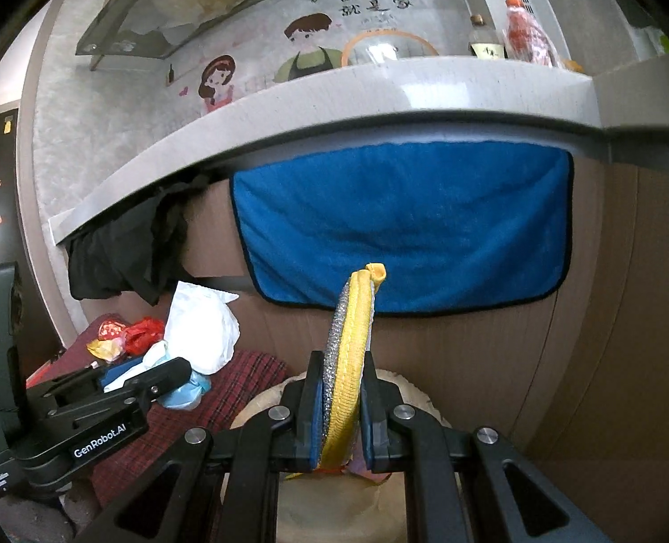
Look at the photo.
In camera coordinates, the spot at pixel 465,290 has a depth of 24.7 centimeters.
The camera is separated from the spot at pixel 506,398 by 29.1 centimeters.
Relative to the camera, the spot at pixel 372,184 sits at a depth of 24.3 centimeters.
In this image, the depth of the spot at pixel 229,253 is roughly 34.4 centimeters.
